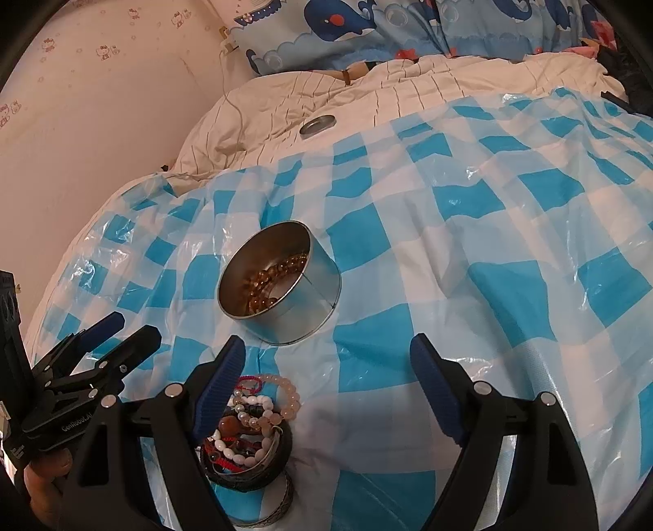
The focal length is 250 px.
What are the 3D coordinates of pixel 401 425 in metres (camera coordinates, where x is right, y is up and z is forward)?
(0.040, -0.083, 0.116)

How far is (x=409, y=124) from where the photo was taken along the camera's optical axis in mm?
352

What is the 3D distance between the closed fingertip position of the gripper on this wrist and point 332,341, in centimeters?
4.7

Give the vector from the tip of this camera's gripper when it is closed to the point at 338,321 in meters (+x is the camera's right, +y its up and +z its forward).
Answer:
(0.007, 0.002, 0.056)

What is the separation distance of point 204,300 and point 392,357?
217mm

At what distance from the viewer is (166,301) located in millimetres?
303

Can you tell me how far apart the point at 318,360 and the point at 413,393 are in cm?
7.2

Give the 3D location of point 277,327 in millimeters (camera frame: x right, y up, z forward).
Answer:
(-37, -39, 179)

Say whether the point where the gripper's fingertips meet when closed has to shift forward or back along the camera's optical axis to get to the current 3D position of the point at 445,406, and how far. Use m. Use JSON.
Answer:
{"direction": "back", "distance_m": 0.057}

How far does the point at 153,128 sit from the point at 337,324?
3.438ft

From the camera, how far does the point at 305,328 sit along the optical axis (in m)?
0.189

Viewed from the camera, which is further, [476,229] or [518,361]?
[476,229]

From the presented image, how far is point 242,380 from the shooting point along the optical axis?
0.188 metres

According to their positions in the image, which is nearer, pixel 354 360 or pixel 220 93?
pixel 354 360

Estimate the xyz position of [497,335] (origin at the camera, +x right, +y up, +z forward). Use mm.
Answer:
(96, -35, 117)

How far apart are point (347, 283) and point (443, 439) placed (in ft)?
0.460

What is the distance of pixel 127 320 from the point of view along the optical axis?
29.7 centimetres

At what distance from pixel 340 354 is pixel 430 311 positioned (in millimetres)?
66

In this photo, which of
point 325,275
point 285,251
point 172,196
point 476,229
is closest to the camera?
point 476,229

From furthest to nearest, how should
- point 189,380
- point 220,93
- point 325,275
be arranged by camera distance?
point 220,93 > point 325,275 > point 189,380

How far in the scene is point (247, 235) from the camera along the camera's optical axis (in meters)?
0.283

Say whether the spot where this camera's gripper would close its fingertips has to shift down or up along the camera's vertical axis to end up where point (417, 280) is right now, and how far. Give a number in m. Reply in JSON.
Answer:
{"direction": "up", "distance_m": 0.032}

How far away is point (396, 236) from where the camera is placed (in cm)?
20.0

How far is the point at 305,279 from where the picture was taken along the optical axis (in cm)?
17.1

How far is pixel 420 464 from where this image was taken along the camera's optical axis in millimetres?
94

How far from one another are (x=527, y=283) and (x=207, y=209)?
1.343 ft

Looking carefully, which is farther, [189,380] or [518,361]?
[518,361]
